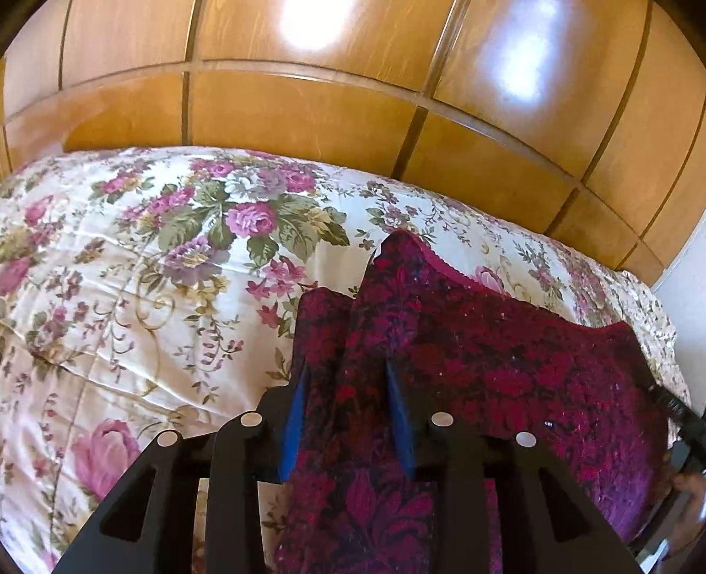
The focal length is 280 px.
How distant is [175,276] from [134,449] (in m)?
0.14

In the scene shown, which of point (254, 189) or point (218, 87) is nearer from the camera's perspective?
point (254, 189)

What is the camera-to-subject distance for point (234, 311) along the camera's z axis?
19.2cm

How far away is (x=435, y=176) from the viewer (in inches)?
18.13

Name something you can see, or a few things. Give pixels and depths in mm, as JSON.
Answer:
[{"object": "glossy wooden panelled headboard", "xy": [326, 106], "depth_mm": 375}, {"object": "floral bedspread", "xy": [133, 285], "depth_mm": 177}]

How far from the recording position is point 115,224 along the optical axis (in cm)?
20.8

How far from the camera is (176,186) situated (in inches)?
10.46

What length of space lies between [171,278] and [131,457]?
14.2cm

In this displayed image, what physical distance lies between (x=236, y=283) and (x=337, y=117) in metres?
0.33

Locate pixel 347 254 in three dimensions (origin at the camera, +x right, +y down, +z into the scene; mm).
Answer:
(-5, -30, 258)

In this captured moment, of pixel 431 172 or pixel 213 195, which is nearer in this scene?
pixel 213 195

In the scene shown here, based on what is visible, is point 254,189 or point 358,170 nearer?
point 254,189

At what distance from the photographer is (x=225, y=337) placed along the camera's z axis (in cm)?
17.5

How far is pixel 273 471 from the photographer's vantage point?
0.196 ft

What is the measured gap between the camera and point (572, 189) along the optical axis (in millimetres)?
446

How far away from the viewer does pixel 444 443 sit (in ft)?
0.22

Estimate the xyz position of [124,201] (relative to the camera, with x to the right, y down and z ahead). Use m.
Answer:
(-0.260, -0.101, 0.231)

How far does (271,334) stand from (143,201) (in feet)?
0.74
